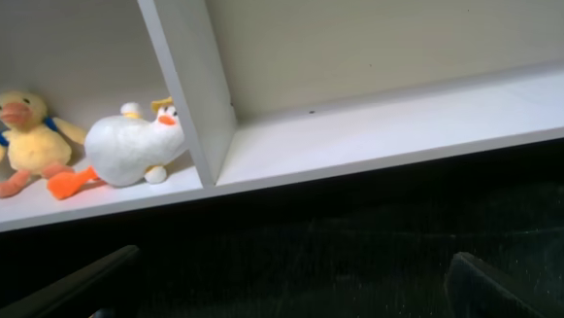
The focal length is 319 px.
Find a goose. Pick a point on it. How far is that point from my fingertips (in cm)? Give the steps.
Where the fingertips would meet: at (297, 254), depth ≈ 9.9 cm
Goose: at (133, 149), depth ≈ 31.9 cm
Forward = object depth - fingertip depth = 31.9 - 9.9 = 22.0 cm
Right of the fingertips ≈ -16.4 cm
Down from the fingertips ≈ -3.8 cm
Distance = √(forward² + right² + down²) = √(22.0² + (-16.4)² + (-3.8)²) = 27.7 cm
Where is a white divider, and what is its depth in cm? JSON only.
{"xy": [186, 76], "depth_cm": 29.3}
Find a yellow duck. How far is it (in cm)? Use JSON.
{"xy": [27, 133], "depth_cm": 38.7}
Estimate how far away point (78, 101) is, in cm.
42.5
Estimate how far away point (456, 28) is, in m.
0.437
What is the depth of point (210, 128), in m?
0.336
